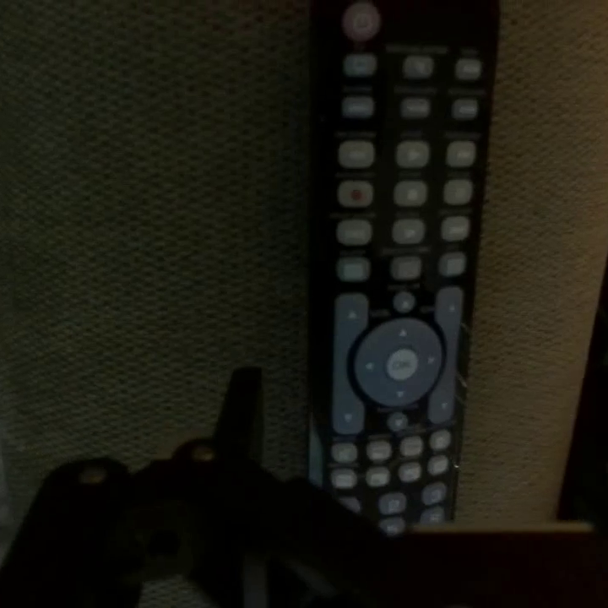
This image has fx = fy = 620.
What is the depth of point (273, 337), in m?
0.19
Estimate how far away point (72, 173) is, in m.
0.18
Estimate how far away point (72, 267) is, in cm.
19.4
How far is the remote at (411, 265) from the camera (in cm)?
17.4
